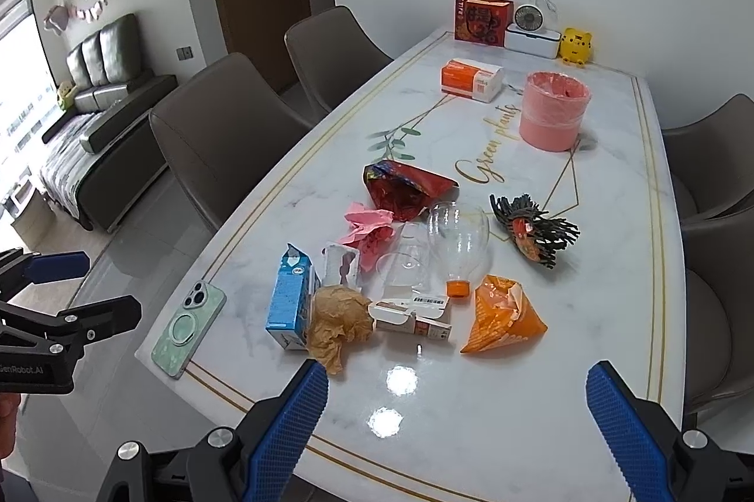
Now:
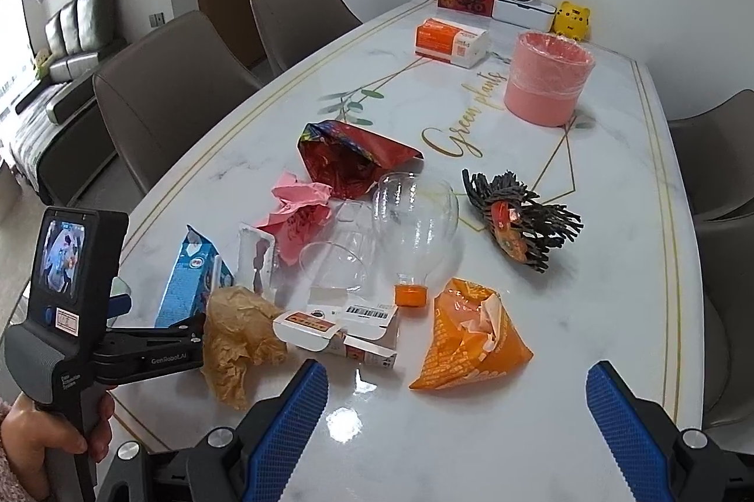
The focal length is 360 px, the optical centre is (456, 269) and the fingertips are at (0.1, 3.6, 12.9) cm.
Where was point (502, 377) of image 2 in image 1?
[525, 342]
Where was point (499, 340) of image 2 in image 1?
[521, 312]
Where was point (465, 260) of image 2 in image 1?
[496, 261]
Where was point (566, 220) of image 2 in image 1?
[567, 229]
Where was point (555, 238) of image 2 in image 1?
[559, 242]
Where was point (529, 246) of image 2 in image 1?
[540, 250]
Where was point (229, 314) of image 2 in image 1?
[332, 304]
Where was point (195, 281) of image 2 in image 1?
[299, 283]
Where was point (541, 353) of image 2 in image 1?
[553, 328]
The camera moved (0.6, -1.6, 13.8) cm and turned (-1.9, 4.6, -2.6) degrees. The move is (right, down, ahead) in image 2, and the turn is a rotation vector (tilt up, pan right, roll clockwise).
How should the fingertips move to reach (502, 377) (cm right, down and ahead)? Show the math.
Match in image 1: (525, 342)
Lens distortion: small
With the camera's turn undone = (525, 342) rotated by (1.9, -4.6, 2.6) degrees = (492, 331)
Shift in y = 331 - 377 = -46 px
Pixels from centre = 331 - 269 = 62 px
Depth = (focal length · move down - pixels from centre · move ahead) / shift = (360 · (-1.6) - 62 · 13.8) / (-46) = (-576 - 855.6) / (-46) = -1431.6 / (-46) = 31.1 cm
Right of the camera ≈ 4.1 cm
Down from the camera ≈ 9.7 cm
Offset = (right, down, depth) - fingertips = (4.1, 9.7, 31.1) - (0.1, 3.6, 12.9) = (4.0, 6.1, 18.2) cm
If I closed now, would that point be between the fingertips? no
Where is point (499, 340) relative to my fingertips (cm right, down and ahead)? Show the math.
Match in image 1: (521, 312)
Lens distortion: small
With the camera's turn undone = (521, 312) rotated by (1.9, -4.6, 2.6) degrees = (490, 302)
Shift in y = 302 - 340 = -38 px
Pixels from centre = 302 - 269 = 33 px
Depth = (focal length · move down - pixels from centre · move ahead) / shift = (360 · (-1.6) - 33 · 13.8) / (-38) = (-576 - 455.4) / (-38) = -1031.4 / (-38) = 27.1 cm
Right of the camera = (x - centre x) · depth / focal length = (499 - 456) · 27.1 / 360 = 3.2 cm
Down from the camera = (y - centre y) · depth / focal length = (340 - 269) · 27.1 / 360 = 5.3 cm
Offset = (right, down, depth) - fingertips = (3.2, 5.3, 27.1) - (0.1, 3.6, 12.9) = (3.1, 1.7, 14.2) cm
If I closed now, would that point be between the fingertips? no
